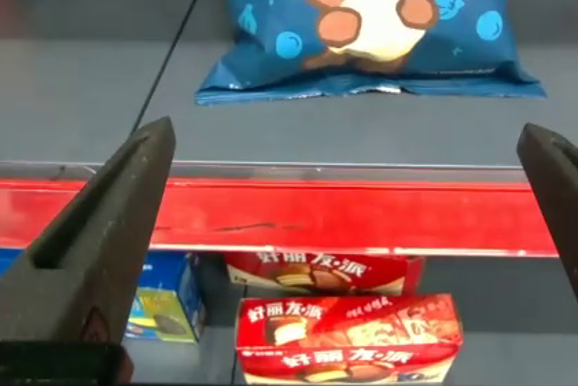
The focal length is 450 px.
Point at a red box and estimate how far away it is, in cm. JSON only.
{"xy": [342, 339], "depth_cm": 47.7}
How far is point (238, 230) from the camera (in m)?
0.246
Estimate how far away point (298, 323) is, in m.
0.488
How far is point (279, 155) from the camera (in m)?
0.243
